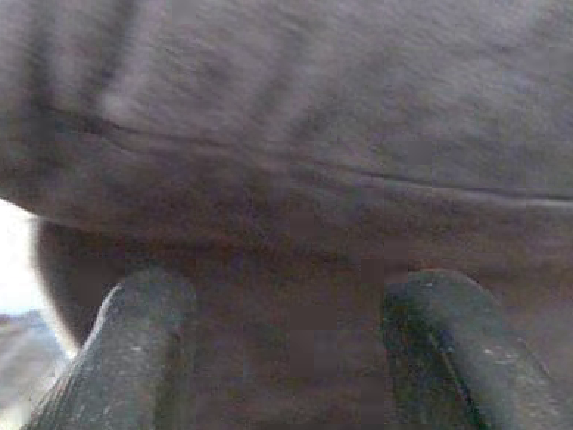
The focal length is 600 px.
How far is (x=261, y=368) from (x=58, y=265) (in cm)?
7.9

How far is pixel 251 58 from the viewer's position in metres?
0.119

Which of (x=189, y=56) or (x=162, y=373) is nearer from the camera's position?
(x=162, y=373)

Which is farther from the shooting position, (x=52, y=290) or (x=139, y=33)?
(x=52, y=290)

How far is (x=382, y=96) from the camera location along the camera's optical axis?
0.120 metres

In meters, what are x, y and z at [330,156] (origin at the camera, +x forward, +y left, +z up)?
(0.125, -0.009, 0.012)

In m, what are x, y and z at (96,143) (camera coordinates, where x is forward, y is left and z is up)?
(0.131, 0.042, 0.016)

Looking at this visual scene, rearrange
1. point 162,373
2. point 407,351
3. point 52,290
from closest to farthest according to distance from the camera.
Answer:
point 162,373
point 407,351
point 52,290

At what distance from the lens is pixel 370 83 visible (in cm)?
11.9

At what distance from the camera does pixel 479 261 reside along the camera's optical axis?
0.468ft

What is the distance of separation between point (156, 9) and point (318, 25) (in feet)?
0.105

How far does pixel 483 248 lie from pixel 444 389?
0.240 ft

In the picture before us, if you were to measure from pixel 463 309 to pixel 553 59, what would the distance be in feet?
0.211

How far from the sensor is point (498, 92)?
11.9cm

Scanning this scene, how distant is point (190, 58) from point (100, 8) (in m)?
0.021

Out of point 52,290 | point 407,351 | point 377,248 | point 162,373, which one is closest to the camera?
point 162,373

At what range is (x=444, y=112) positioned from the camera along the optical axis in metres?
0.120

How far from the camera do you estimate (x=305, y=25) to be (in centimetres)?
11.7

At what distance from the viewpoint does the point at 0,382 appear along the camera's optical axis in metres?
0.765

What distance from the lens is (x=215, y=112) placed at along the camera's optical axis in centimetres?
12.2

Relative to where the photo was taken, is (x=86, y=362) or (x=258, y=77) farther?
(x=258, y=77)

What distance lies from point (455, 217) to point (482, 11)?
0.135 ft

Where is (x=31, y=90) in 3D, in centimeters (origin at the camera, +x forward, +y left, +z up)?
(12.6, 5.5, 2.7)
